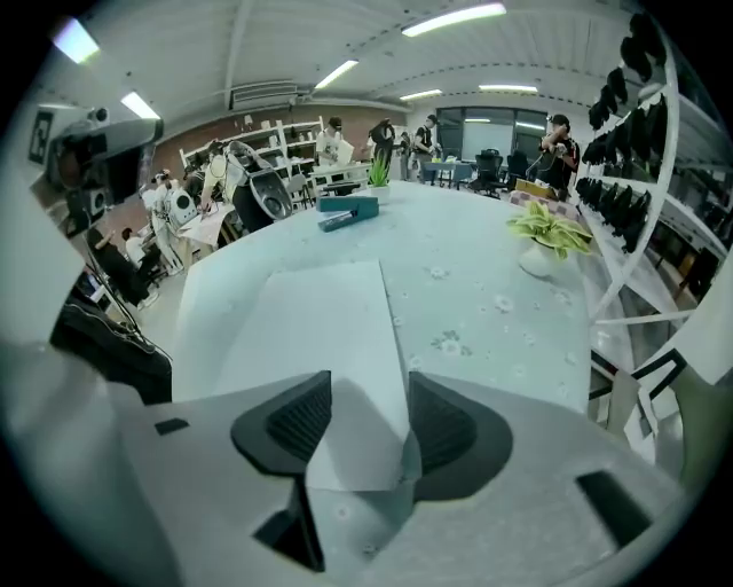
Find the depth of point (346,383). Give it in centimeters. 11.1
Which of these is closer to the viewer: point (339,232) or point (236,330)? point (236,330)
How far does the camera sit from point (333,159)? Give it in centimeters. 222.0
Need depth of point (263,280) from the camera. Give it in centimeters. 22.0
